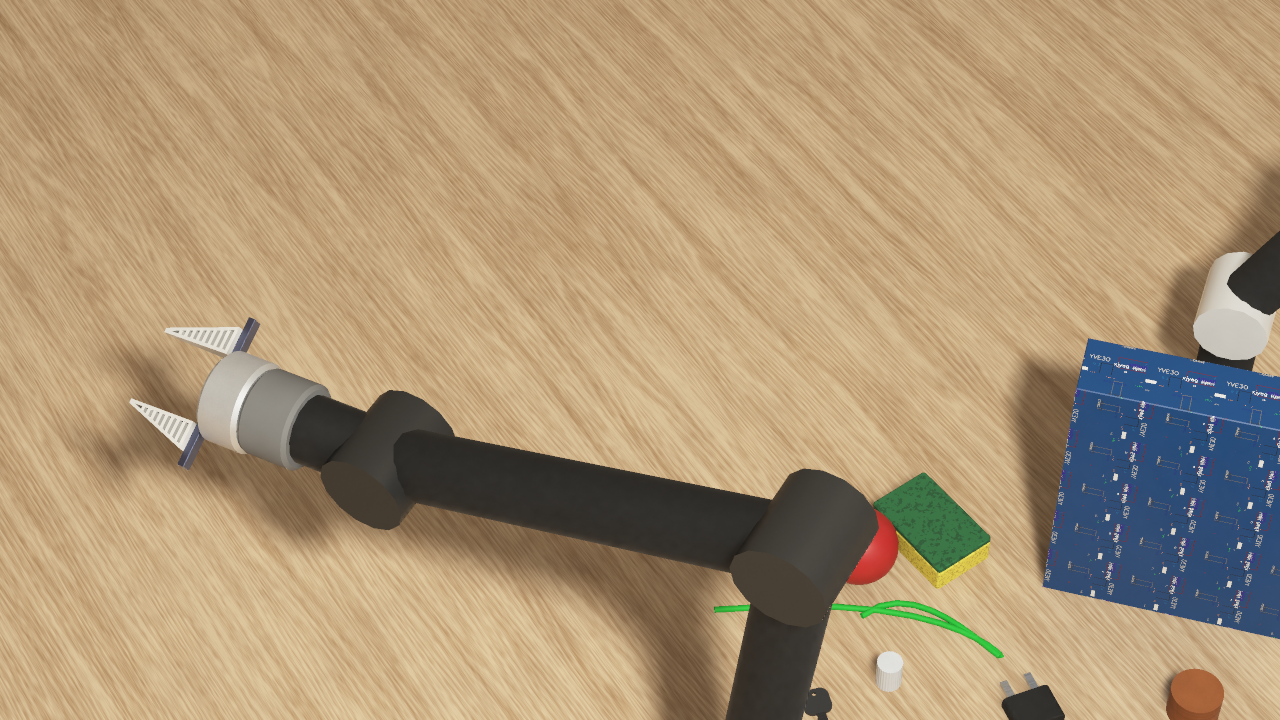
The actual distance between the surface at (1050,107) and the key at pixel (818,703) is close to 2.5 ft.
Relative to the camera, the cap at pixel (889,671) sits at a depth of 7.2 ft.
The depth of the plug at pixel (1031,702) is 7.1 ft.
